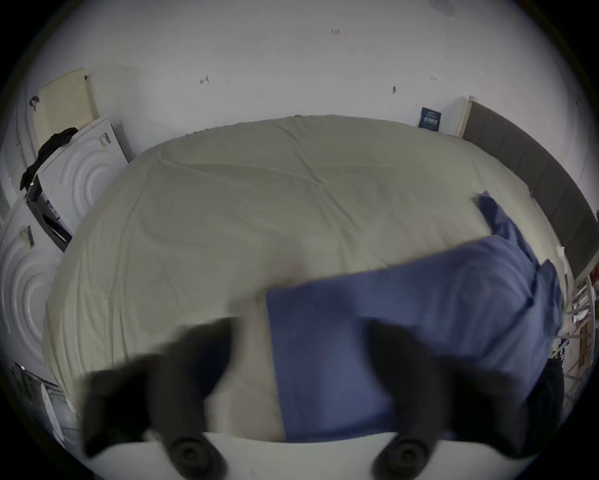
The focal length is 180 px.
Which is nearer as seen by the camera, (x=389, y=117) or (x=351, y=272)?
(x=351, y=272)

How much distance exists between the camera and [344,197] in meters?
0.275

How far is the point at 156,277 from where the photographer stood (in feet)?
0.640

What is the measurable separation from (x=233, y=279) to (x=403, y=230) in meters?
0.240

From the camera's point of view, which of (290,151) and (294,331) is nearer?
(294,331)

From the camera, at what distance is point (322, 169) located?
330 millimetres

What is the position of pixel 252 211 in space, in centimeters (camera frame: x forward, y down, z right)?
(26.1, -4.5, -7.1)

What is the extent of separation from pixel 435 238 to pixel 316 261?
0.190 metres

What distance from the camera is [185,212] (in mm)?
270

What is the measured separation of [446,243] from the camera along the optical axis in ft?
0.698

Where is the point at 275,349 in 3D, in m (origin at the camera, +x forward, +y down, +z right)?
(0.145, 0.102, -0.023)

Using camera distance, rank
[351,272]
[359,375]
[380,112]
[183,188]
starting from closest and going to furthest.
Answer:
[359,375], [351,272], [183,188], [380,112]

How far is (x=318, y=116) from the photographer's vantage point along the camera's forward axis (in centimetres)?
68.7

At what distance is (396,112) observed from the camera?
74.3 centimetres

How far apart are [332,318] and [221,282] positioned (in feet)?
0.427

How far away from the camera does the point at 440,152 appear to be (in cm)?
45.5

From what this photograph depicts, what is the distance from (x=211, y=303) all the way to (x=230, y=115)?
94.1 cm

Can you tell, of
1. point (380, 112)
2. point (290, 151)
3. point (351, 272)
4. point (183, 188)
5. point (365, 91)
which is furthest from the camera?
point (380, 112)

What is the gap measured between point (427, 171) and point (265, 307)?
1.508 ft

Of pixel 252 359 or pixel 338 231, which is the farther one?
pixel 338 231

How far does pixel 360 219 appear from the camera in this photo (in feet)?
0.800

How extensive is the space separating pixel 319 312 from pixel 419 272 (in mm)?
136

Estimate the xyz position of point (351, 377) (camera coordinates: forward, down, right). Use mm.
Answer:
(118, 116, 44)
